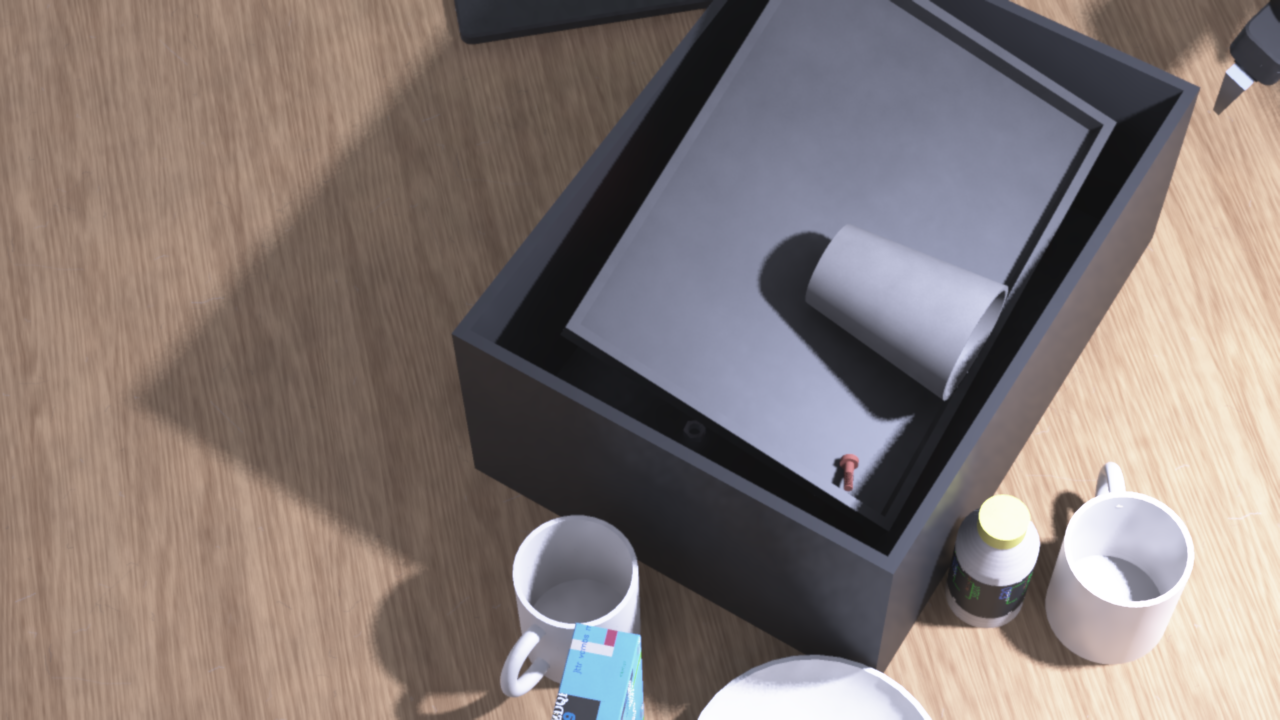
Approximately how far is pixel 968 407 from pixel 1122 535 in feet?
0.472

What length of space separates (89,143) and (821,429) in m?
0.601

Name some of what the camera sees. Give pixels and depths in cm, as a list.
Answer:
- mug (568,590): 143.0 cm

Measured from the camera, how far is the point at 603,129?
1.622 meters

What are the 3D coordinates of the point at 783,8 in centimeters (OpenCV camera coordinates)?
(9.2, -22.5, 143.5)

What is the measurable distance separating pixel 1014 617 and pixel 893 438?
14.3 cm

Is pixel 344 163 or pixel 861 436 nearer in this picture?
pixel 861 436

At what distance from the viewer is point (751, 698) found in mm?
1370

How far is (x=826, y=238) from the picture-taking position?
140.7 centimetres

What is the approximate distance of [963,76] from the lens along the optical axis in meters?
1.450

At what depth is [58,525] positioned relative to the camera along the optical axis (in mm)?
1465

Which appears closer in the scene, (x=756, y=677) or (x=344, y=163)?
(x=756, y=677)

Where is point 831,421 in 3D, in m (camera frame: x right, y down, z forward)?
(0.118, 0.038, 1.381)

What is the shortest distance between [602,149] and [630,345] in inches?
5.10

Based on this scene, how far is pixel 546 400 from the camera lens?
1333 mm

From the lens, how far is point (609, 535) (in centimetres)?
136.6

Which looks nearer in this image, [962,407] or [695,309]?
[695,309]

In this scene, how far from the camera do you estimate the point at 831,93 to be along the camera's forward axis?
4.688ft
